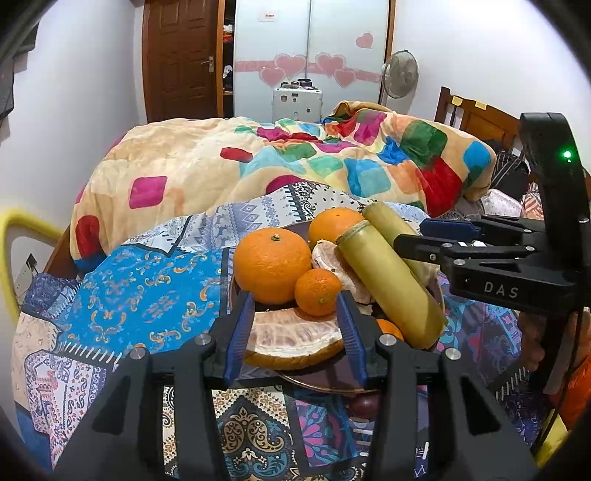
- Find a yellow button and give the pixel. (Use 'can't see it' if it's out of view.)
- can't see it
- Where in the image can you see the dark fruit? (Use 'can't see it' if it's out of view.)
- <364, 405>
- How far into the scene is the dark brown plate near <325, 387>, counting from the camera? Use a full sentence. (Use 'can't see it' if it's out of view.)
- Looking through the camera, the dark brown plate near <325, 387> is about 12 cm away.
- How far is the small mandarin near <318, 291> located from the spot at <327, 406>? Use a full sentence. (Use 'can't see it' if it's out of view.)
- A straight line from the small mandarin near <318, 291> to the spot at <327, 406> would be 9 cm long.
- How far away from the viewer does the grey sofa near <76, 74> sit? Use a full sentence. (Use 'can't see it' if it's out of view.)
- can't see it
